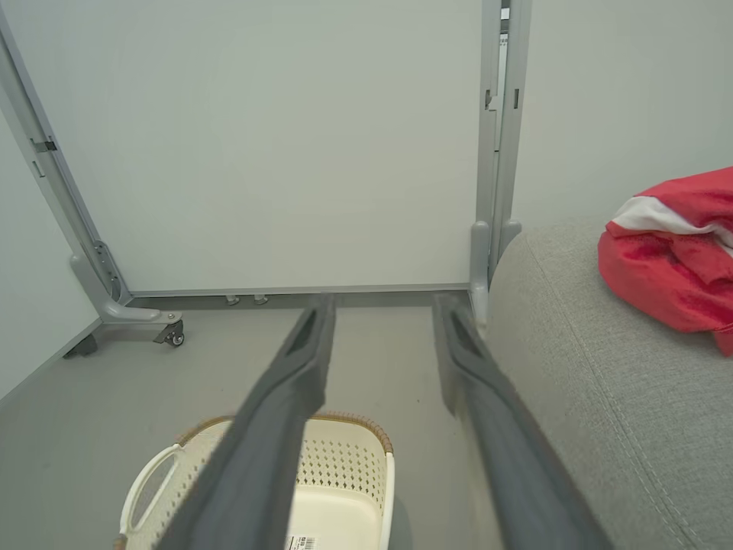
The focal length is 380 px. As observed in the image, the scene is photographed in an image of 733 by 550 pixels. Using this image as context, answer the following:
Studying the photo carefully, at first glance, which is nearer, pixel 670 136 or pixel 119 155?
pixel 670 136

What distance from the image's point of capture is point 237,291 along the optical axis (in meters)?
1.02

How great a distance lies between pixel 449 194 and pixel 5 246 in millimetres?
913

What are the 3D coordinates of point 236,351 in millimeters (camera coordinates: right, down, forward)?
(-314, 186, 907)

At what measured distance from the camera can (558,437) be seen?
31.1 cm

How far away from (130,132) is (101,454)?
26.52 inches

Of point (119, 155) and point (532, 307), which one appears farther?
point (119, 155)

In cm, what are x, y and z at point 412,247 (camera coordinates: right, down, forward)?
(11.0, -6.4, 89.0)

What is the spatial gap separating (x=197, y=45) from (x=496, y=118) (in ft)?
2.00

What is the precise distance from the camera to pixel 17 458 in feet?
2.30

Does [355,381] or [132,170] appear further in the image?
[132,170]

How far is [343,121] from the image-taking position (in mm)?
770

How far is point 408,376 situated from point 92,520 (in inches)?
23.06

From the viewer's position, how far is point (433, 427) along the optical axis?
65.9cm

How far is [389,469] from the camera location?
1.383 ft

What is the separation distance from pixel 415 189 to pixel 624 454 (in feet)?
2.14

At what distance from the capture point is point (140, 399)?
802mm

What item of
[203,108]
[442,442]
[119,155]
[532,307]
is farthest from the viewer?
[119,155]

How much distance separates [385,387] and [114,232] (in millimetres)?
801

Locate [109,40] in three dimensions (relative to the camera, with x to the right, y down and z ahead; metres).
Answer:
(-0.522, -0.476, 0.739)

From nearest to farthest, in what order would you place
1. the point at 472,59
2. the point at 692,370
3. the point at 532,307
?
the point at 692,370 < the point at 532,307 < the point at 472,59

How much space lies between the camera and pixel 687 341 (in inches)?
11.40

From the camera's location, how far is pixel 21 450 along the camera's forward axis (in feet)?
2.35
